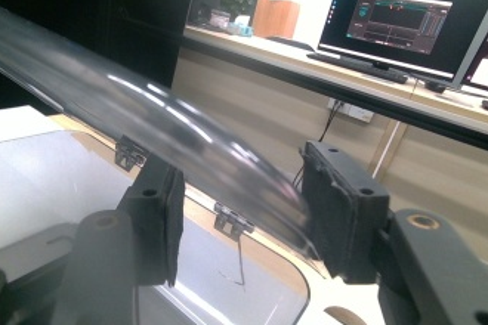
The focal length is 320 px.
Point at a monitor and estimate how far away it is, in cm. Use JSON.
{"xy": [401, 24], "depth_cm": 139.6}
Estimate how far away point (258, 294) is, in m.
0.201
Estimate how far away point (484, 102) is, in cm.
120.3
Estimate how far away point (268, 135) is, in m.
1.493
